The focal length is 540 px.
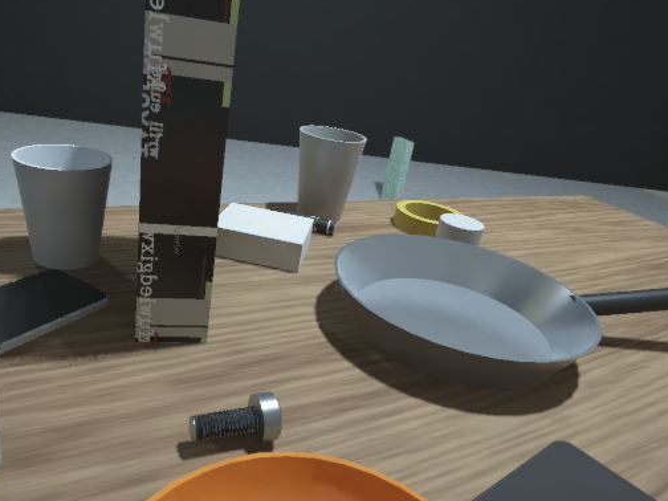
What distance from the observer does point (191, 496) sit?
0.786 feet

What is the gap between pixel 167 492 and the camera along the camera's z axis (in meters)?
0.229

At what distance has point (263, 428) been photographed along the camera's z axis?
0.324 m

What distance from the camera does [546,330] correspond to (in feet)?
1.759

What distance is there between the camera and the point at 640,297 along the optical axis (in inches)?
21.14

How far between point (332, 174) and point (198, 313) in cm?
33.8

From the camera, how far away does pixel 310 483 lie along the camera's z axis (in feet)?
0.872

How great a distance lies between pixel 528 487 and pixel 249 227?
0.361 meters

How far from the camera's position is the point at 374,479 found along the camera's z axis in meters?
0.262

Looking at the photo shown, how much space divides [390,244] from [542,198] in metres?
0.594

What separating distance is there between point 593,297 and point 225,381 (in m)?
0.360

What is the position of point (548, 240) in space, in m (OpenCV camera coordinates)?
(0.318, -0.014, 0.832)

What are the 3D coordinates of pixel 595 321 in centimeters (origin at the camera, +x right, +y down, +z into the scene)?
(22.8, 6.2, 48.9)

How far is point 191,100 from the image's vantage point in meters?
0.347

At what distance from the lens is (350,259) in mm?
546

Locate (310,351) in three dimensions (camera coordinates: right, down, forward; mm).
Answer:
(-19, 83, 442)

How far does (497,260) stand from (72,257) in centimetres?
43.4
